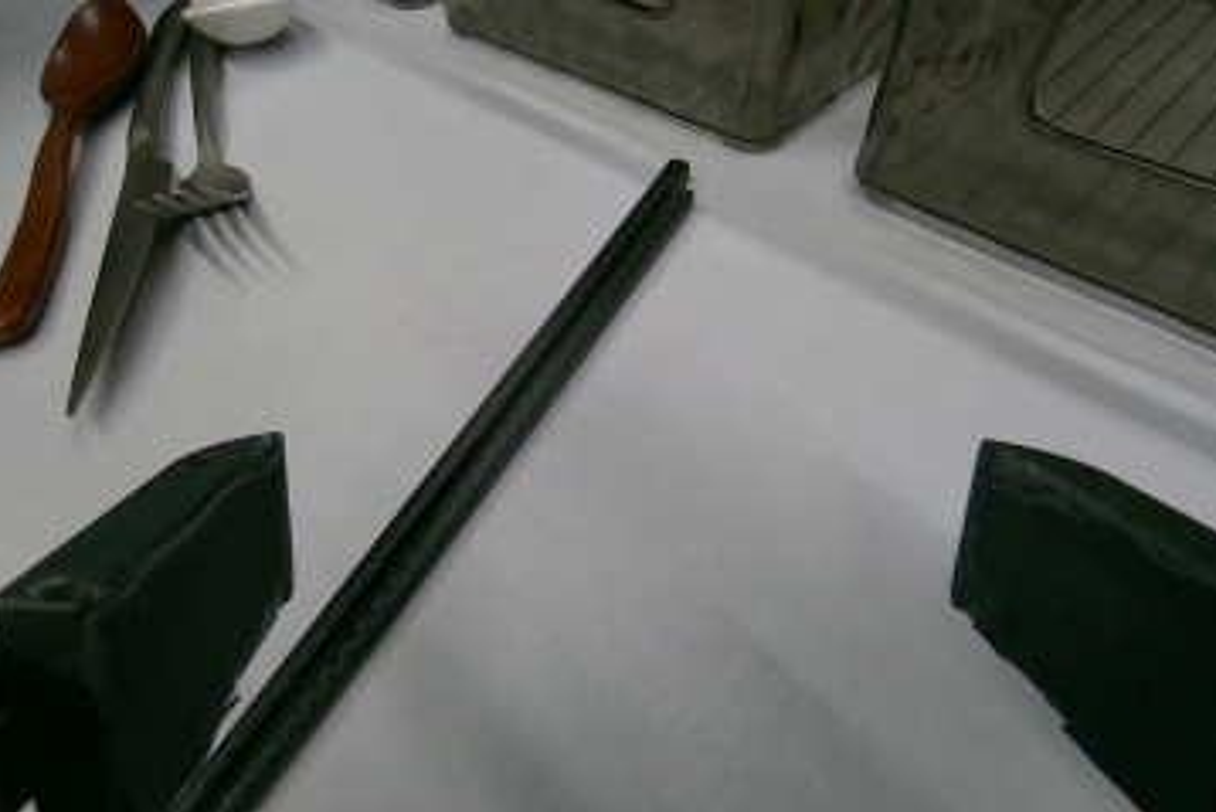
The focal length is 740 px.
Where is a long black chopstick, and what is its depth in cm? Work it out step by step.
Location: (528, 385)
Endpoints: (423, 484), (466, 517)
Span in pixels = √((466 - 423)² + (517 - 484)²) = 54 px
True span ≈ 1.1 cm
Depth = focal length × true span / span in pixels = 740 × 1.1 / 54 = 15.1 cm
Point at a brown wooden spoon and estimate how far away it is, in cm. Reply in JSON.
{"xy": [100, 52], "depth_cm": 26.6}
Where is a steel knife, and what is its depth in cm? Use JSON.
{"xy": [147, 168], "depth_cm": 23.1}
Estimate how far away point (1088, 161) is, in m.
0.153
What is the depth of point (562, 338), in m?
0.172
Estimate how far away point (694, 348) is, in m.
0.169
